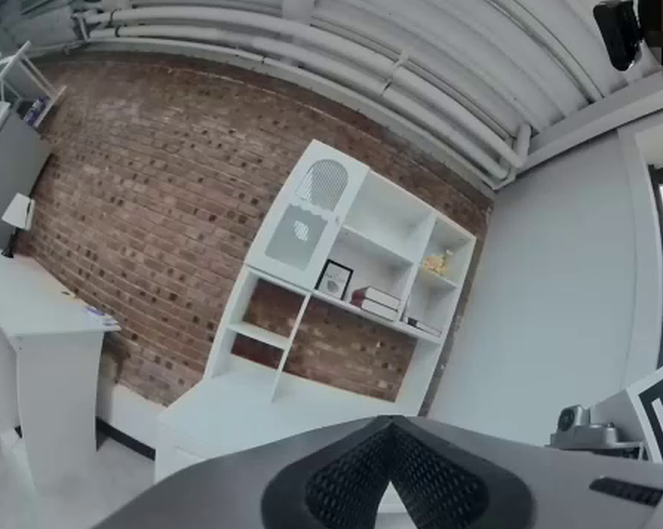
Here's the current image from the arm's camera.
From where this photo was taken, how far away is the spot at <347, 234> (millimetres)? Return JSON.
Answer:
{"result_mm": 1082}
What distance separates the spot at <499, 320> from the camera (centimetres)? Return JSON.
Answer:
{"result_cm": 104.0}
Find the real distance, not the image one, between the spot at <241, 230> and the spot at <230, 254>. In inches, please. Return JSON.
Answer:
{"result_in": 5.5}
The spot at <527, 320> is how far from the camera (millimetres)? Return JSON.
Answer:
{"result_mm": 859}
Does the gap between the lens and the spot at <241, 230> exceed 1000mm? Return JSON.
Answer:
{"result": true}
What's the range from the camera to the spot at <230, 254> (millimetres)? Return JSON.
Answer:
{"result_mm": 1233}
